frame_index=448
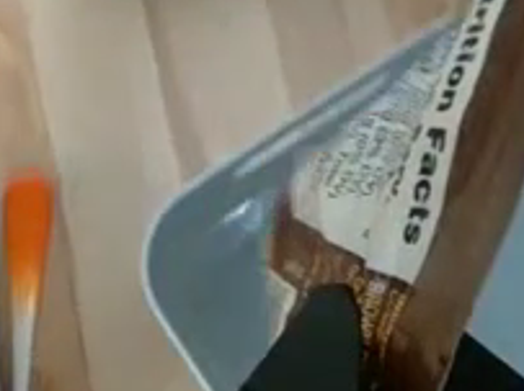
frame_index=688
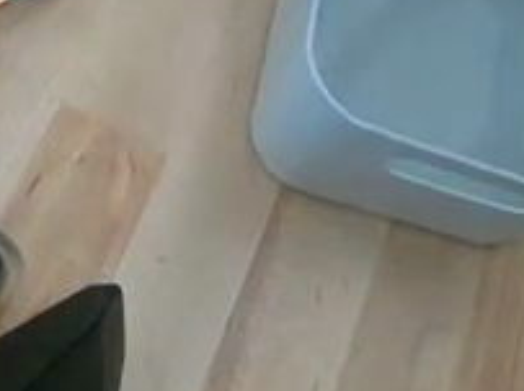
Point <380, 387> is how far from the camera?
31.1 cm
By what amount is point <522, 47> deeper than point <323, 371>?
6.2 cm
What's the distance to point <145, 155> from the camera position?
30.6 cm
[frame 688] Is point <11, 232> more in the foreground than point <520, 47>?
yes
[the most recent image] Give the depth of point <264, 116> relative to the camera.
30.1 cm
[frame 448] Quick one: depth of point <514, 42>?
8.4 cm
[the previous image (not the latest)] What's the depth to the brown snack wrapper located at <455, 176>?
8.7 cm
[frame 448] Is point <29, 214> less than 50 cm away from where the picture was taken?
yes
